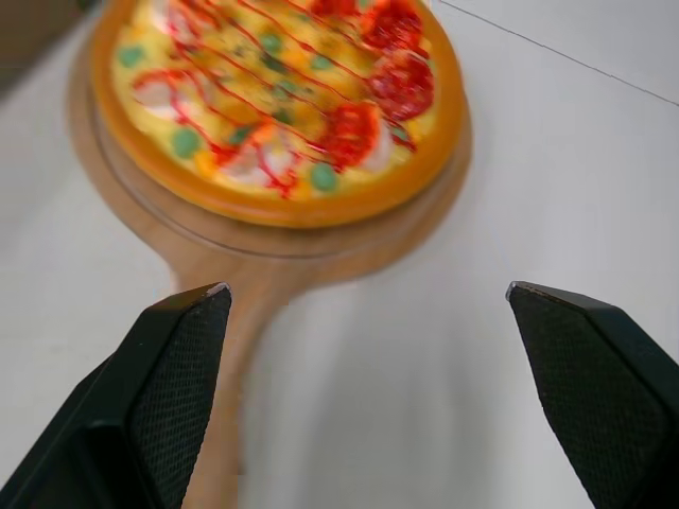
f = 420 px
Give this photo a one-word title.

Pizza

Please tell me the depth of the pizza at pixel 281,100 as seen from the camera. Roughly is fine.

177 mm

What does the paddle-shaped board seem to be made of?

Light brown wood

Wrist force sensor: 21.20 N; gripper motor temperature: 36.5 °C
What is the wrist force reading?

21.20 N

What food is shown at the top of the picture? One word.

Pizza

